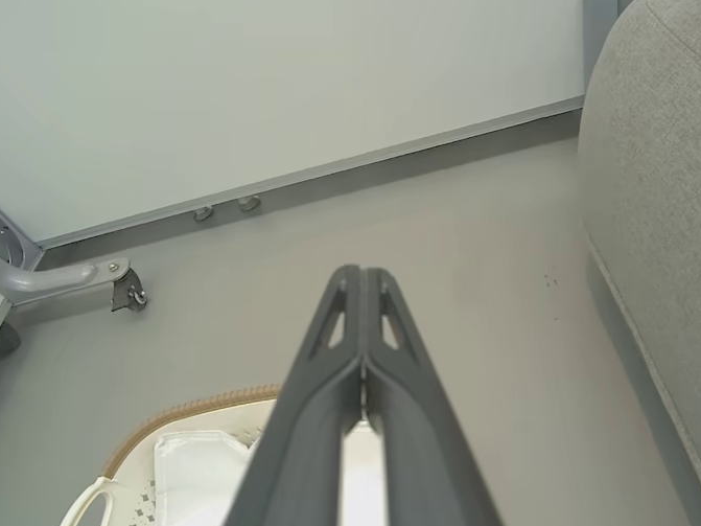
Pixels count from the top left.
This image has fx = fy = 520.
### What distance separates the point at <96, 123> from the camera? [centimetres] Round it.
77 centimetres

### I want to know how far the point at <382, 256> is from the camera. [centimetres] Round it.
75 centimetres

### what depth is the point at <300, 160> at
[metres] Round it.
0.81 metres

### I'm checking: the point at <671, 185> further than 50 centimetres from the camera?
no

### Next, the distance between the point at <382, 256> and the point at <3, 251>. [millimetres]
680 millimetres

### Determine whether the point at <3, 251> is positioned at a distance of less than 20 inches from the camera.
no

